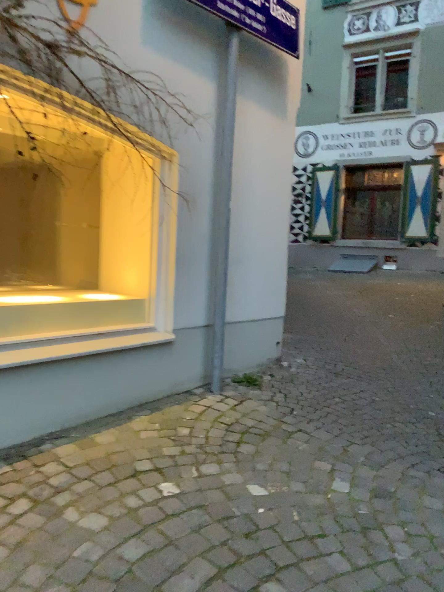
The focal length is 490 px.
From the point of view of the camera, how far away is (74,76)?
7.43 ft

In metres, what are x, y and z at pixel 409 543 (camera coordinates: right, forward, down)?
(0.73, 1.89, 0.98)

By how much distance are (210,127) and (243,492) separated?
215 centimetres

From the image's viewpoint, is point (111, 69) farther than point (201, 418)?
No

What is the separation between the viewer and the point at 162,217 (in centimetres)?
290

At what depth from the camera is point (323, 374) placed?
155 inches

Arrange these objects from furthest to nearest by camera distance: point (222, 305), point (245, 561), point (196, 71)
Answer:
point (222, 305) → point (196, 71) → point (245, 561)

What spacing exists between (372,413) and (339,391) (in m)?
0.43

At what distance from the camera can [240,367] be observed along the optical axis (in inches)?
147

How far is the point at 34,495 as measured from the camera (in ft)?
6.56

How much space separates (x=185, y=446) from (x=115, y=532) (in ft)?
2.42

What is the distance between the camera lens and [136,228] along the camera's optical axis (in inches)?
124

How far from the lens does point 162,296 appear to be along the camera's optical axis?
3109mm

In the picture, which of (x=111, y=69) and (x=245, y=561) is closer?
(x=245, y=561)

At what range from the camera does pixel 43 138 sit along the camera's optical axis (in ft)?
7.54

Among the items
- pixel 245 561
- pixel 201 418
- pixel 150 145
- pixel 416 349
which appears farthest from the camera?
pixel 416 349

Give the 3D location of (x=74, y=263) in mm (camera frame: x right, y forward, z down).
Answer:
(-1382, 4605, -243)

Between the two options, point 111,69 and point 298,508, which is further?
point 111,69

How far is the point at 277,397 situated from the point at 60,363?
1.48 metres

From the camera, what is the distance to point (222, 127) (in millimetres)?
3107

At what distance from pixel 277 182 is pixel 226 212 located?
27.5 inches

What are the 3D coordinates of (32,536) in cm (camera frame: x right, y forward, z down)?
(-67, 175, 88)

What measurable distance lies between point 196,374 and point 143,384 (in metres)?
0.46
